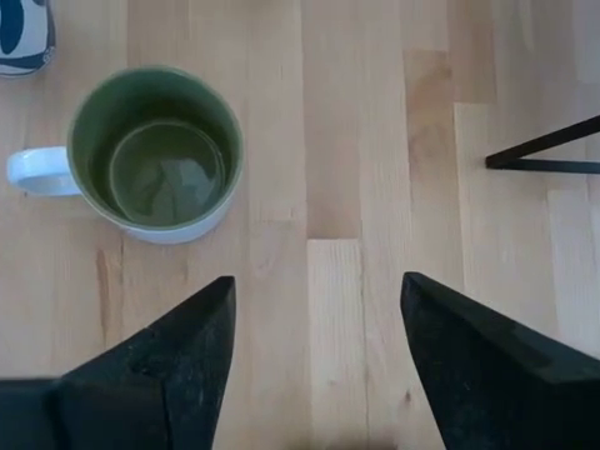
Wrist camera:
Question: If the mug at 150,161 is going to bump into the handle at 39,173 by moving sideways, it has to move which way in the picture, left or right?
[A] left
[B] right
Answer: [A] left

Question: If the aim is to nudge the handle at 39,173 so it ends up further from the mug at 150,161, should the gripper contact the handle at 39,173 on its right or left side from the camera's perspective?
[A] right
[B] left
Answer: [A] right

